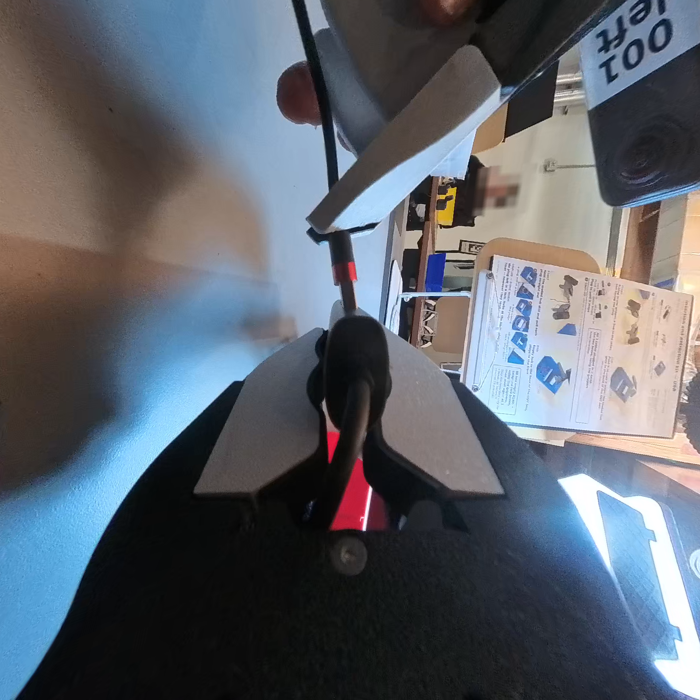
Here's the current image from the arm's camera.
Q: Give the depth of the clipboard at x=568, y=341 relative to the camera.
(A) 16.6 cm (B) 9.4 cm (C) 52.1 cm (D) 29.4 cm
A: C
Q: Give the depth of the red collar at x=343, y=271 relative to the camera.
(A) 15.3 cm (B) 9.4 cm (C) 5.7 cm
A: B
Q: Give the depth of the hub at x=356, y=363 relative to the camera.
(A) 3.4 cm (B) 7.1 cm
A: B
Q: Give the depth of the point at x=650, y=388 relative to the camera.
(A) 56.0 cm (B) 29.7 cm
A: A
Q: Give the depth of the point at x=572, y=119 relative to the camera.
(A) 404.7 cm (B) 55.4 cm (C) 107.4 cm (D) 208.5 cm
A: A
